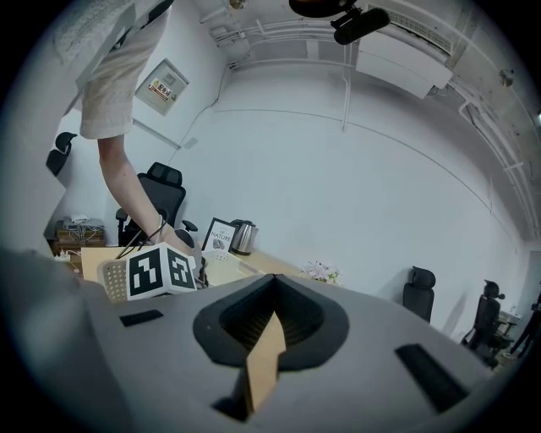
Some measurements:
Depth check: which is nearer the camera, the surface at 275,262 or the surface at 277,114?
surface at 275,262

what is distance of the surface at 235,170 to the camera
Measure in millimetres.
1142

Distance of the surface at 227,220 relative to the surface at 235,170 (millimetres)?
472

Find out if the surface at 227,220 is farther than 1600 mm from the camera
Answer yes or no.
no

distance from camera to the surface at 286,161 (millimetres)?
1025

